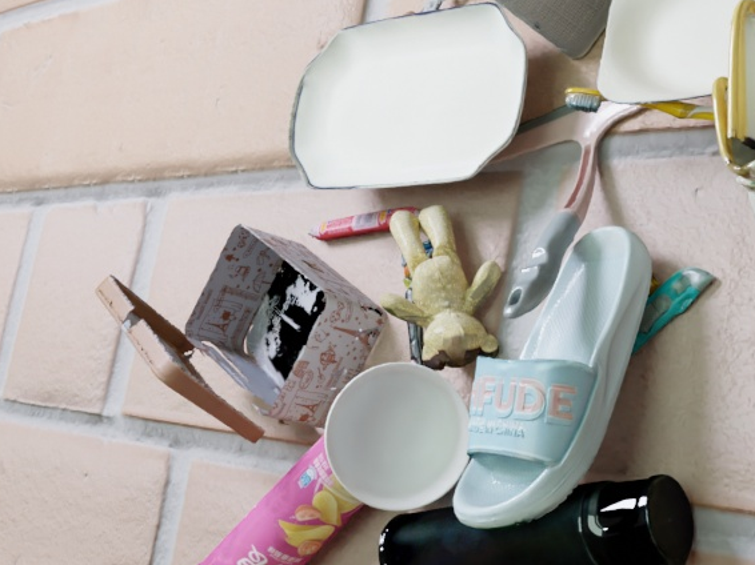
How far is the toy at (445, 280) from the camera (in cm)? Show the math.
Edge pixels: (440, 205), (440, 370)
Physical span ≈ 13.8 cm
Apparent span = 370 − 205 = 165 px
Focal length ≈ 1220 px
Distance = focal length × physical span ÷ apparent span = 1220 × 13.8 ÷ 165 = 102.0 cm
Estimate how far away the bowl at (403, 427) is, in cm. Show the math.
Edge pixels: (395, 361), (394, 512)
Physical span ≈ 12.3 cm
Apparent span = √((395 − 394)² + (512 − 361)²) = 151 px
Distance = focal length × physical span ÷ apparent span = 1220 × 12.3 ÷ 151 = 99.4 cm
